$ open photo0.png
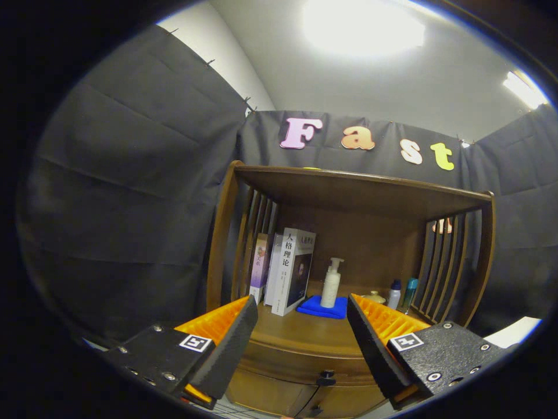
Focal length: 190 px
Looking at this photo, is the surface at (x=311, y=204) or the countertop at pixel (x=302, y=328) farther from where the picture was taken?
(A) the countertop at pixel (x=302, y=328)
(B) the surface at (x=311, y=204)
B
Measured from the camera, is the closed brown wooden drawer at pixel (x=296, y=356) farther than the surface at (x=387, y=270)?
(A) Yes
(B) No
B
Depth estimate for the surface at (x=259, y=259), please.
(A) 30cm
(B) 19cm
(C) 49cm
C
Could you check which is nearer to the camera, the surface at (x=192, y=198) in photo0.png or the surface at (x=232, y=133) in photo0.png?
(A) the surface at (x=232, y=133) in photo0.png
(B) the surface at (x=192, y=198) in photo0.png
B
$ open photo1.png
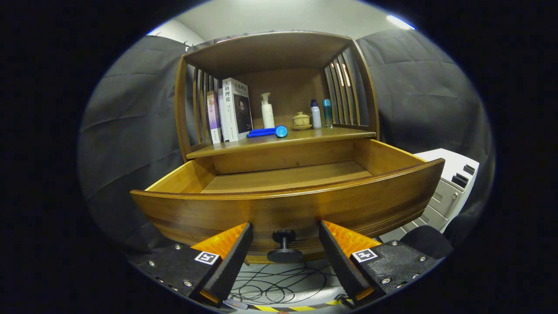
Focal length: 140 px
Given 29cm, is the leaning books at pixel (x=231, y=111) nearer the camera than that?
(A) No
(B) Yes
A
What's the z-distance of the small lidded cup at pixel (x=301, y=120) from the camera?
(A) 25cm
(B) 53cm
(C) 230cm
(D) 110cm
B
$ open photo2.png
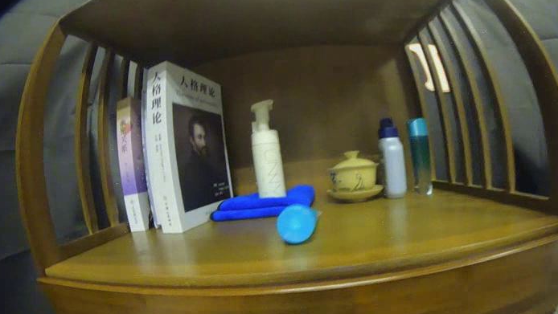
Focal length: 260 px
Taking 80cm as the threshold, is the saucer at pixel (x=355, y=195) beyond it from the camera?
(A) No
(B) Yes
A
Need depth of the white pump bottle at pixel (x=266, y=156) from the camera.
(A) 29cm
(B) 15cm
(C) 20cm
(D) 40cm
D
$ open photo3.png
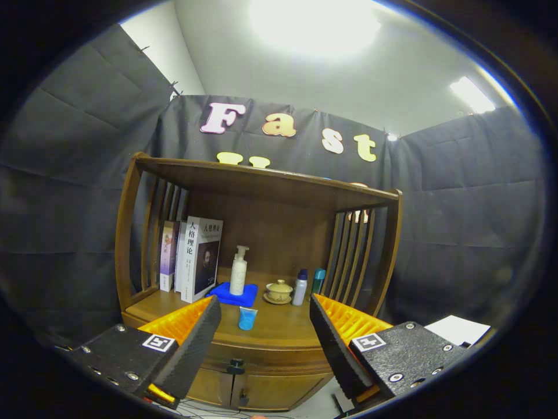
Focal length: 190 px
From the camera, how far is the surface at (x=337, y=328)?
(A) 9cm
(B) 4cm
A
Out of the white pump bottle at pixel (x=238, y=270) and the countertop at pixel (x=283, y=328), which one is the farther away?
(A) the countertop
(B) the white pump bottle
B
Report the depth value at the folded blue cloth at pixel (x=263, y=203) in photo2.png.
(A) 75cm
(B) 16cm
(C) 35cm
C
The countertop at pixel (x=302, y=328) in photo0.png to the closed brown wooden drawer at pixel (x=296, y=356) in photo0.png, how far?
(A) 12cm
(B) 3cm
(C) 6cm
A
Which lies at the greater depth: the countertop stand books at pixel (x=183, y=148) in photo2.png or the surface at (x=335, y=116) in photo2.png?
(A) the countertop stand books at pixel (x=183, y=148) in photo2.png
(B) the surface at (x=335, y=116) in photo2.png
B
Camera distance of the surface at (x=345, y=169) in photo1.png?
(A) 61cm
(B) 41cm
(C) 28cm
B
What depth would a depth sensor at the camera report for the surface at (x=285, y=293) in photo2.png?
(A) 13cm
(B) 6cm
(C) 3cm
A
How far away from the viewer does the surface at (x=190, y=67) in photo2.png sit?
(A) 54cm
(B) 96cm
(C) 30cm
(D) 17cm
A
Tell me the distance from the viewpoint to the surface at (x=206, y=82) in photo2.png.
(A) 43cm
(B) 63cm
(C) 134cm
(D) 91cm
A
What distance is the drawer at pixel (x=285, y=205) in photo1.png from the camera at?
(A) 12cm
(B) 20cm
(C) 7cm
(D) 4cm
A
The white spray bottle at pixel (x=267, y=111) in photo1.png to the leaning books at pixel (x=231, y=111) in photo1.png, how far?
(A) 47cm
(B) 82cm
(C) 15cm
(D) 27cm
C
